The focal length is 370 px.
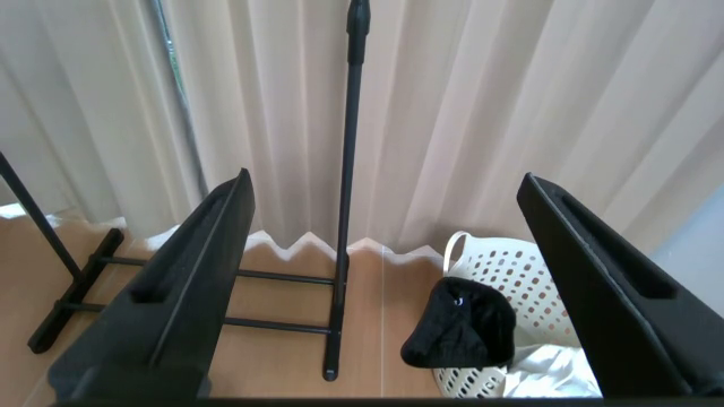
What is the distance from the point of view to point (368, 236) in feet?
4.240

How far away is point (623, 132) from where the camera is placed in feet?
2.925

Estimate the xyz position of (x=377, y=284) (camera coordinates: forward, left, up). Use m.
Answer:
(1.192, -0.054, -0.251)

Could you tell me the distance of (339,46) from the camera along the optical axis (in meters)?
0.778

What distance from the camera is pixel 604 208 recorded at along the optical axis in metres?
1.074

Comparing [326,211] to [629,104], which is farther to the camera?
[326,211]

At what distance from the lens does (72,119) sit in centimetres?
95.6

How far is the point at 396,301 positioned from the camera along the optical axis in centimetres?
115.2

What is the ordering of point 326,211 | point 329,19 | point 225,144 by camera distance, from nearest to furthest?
point 329,19, point 225,144, point 326,211

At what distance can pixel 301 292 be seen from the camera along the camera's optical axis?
45.13 inches

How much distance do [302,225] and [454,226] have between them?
0.494 metres

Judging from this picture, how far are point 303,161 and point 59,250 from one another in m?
0.692

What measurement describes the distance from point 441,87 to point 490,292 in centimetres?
45.2

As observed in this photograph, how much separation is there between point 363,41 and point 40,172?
1.145m

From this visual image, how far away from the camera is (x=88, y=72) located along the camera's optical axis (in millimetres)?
836

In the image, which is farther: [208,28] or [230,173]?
[230,173]

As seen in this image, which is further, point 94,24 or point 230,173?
point 230,173

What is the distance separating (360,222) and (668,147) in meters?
0.857

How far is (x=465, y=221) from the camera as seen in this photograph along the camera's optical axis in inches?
44.13

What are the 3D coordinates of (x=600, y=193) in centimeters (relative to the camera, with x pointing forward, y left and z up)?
(103.8, -68.1, 3.7)

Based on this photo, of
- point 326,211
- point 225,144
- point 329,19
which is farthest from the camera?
point 326,211

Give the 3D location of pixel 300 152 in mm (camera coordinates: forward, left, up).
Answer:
(1023, 167, 152)

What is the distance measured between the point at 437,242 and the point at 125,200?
98.8cm
